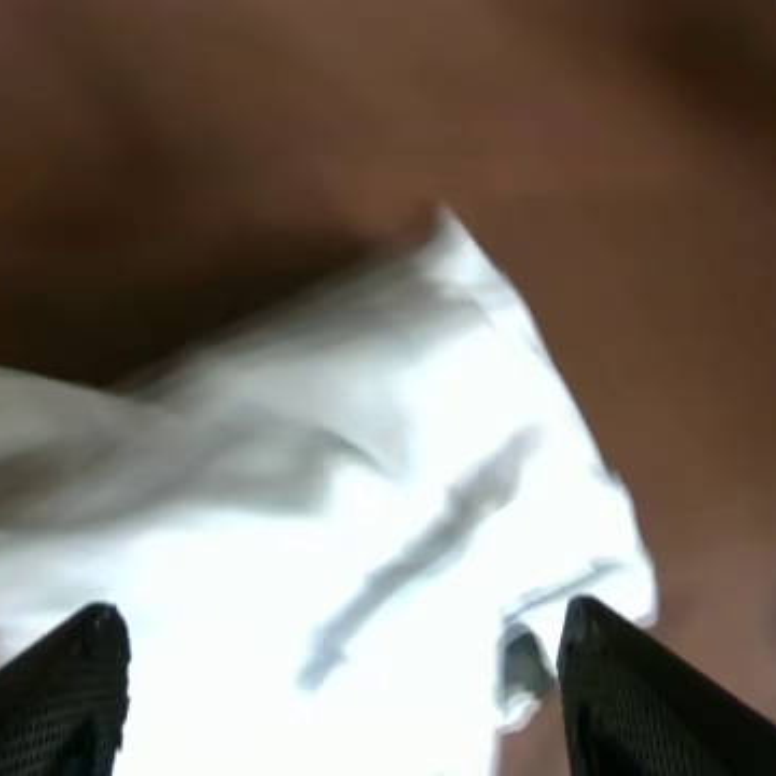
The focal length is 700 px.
what's the side-to-side gap from the fingers to the white garment at pixel (x=335, y=507)
Answer:
0.1in to the right
Would the gripper still be short of the white garment at pixel (x=335, y=507) after advancing 8in in the direction it points?
[A] No [B] Yes
Answer:
[A] No
